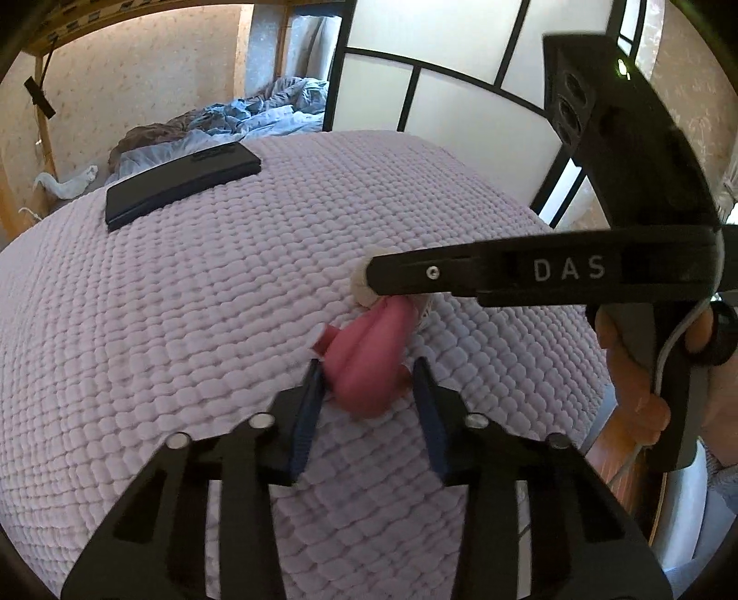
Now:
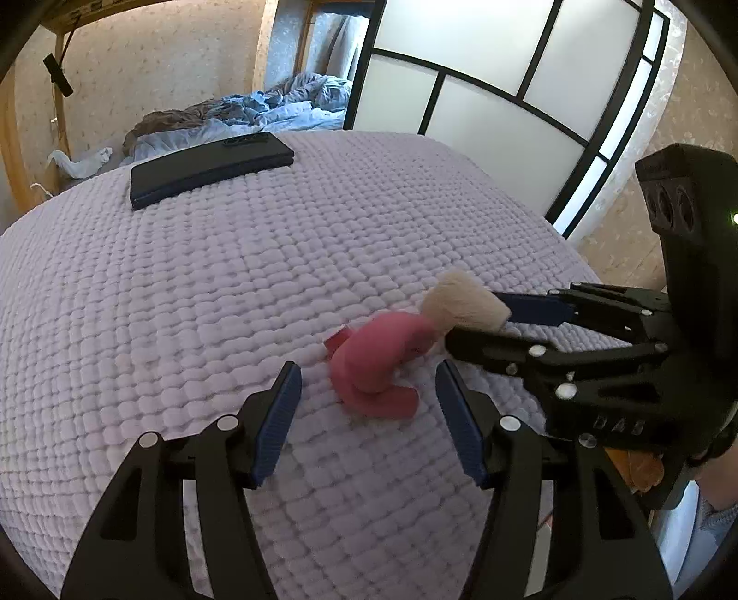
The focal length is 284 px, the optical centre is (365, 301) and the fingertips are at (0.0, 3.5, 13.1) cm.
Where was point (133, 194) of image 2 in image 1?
[107, 216]
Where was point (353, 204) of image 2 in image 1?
[319, 207]
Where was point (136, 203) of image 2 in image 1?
[111, 224]
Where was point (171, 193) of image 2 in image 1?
[142, 212]
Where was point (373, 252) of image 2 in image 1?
[337, 255]
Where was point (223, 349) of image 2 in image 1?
[189, 364]
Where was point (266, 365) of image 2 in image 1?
[229, 379]
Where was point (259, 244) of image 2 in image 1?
[224, 257]
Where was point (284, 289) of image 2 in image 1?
[247, 300]
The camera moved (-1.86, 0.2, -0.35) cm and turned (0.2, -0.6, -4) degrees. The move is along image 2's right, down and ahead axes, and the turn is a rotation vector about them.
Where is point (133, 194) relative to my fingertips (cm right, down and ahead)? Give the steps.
In image 1: (107, 216)
Lens distortion: too large to triangulate
Estimated depth ≈ 15.0 cm
Right of the camera ≈ -17.7 cm
Down from the camera ≈ -8.1 cm
From the fingertips = (right, down, depth) - fingertips = (-17.7, -8.1, 15.0) - (0.0, 3.5, 13.1) = (-17.7, -11.6, 1.9) cm
Between the fingers? no
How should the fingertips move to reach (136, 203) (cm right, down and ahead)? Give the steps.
In image 1: (111, 224)
Lens distortion: too large to triangulate
Estimated depth ≈ 15.4 cm
Right of the camera ≈ -17.5 cm
Down from the camera ≈ -7.5 cm
From the fingertips = (right, down, depth) - fingertips = (-17.5, -7.5, 15.4) - (0.0, 3.5, 13.1) = (-17.5, -11.0, 2.3) cm
Between the fingers? no
